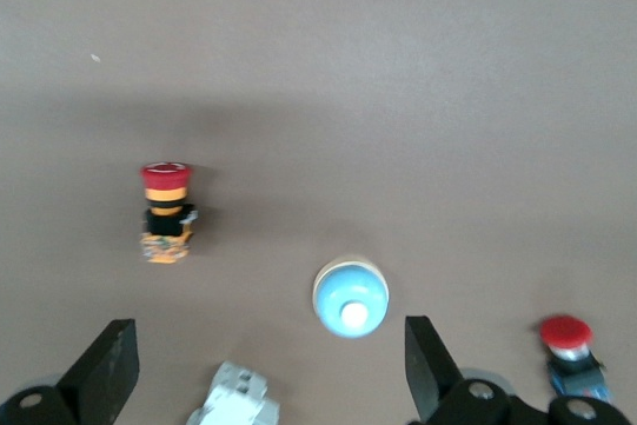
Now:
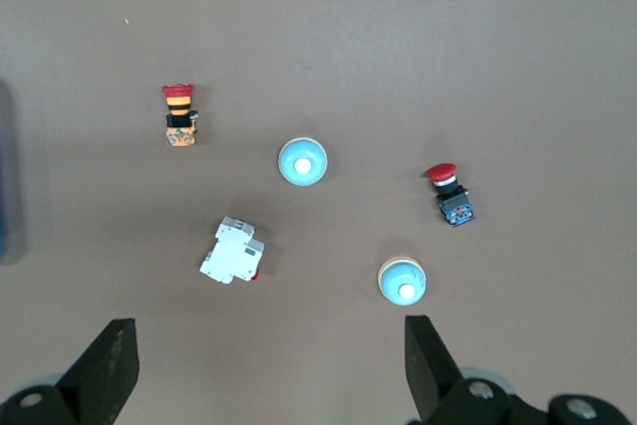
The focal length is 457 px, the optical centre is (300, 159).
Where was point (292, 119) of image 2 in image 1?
[340, 229]
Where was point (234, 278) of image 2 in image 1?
out of view
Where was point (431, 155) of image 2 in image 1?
[546, 300]
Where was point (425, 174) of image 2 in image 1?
[535, 328]
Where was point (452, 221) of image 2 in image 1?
hidden
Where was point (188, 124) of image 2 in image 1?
[178, 231]
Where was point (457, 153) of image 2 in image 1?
[587, 301]
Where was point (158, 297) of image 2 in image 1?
out of view
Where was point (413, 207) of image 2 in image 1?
[510, 373]
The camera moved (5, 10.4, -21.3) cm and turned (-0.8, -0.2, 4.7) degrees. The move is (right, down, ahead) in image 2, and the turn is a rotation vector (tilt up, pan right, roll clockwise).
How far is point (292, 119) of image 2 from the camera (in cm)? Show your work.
Match in image 1: (340, 229)
Lens distortion: small
With the camera's turn undone = (340, 229) rotated by (0.8, 0.2, -4.7) degrees = (347, 219)
Parallax in y = 219 − 119 = 100 px
Pixels from centre = 219 − 159 = 60 px
Depth = (focal length × move down − pixels from centre × move ahead) ÷ parallax = (457 × 10.4 − 60 × (-21.3)) ÷ 100 = (4752.8 − (-1278)) ÷ 100 = 6030.8 ÷ 100 = 60.3 cm
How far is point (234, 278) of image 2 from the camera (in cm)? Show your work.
Match in image 1: out of view, so can't triangulate
Depth by eye ≈ 64.1 cm
